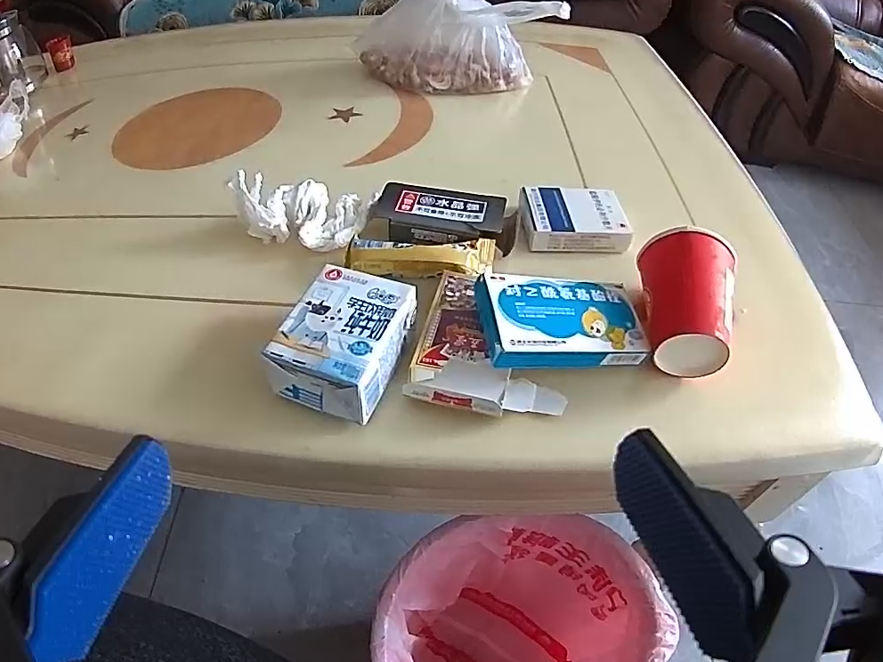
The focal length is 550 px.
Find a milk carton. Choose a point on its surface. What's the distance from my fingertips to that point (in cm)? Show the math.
Where the fingertips would meet: at (394, 429), depth ≈ 13.1 cm
Milk carton: at (333, 354), depth ≈ 30.0 cm
Ahead = object depth - fingertip depth = 30.0 - 13.1 = 16.9 cm
Right of the fingertips ≈ -3.4 cm
Down from the fingertips ≈ 0.3 cm
Distance = √(ahead² + right² + down²) = √(16.9² + (-3.4)² + 0.3²) = 17.2 cm
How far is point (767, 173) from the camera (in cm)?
133.1
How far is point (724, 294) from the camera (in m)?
0.31
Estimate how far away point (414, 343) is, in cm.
36.2
